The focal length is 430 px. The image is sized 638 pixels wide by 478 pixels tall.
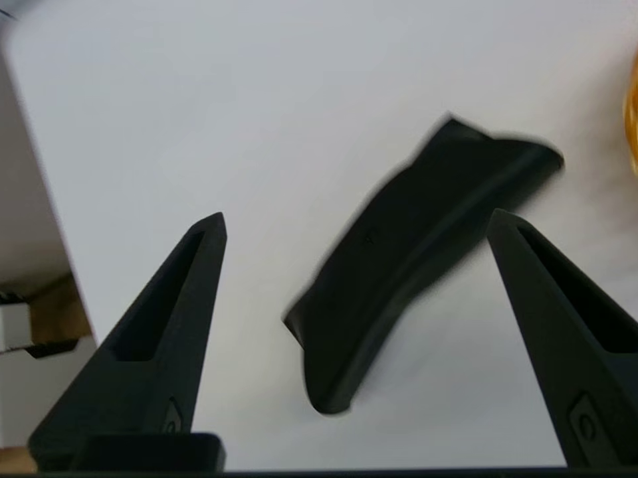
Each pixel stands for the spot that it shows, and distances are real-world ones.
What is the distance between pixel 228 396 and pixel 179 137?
190mm

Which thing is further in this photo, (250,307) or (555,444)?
(250,307)

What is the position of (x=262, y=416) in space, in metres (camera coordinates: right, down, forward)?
(-0.038, 0.119, 0.285)

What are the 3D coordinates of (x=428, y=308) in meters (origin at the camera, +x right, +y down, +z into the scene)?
(0.066, 0.042, 0.255)

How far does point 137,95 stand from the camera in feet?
1.093

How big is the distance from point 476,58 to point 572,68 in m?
0.053

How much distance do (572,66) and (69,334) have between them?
138.6 cm

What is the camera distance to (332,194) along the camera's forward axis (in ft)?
0.913

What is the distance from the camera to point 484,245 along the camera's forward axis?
247 millimetres

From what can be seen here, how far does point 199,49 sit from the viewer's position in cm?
31.8

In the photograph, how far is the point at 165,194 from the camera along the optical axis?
0.320m

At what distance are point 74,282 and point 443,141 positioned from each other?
1292mm

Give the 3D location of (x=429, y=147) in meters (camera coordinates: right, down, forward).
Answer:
(0.065, -0.054, 0.252)

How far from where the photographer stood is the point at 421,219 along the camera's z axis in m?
0.218

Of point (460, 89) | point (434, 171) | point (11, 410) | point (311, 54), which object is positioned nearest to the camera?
point (434, 171)

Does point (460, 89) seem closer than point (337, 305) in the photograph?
No

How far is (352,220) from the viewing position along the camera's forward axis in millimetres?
273

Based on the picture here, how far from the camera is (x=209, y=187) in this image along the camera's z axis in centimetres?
30.8

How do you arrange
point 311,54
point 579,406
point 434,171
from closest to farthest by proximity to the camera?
point 579,406 < point 434,171 < point 311,54

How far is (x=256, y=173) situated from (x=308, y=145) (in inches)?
1.64

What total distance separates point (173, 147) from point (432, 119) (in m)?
0.187

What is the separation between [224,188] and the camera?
0.998ft

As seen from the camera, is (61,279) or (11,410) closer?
(11,410)
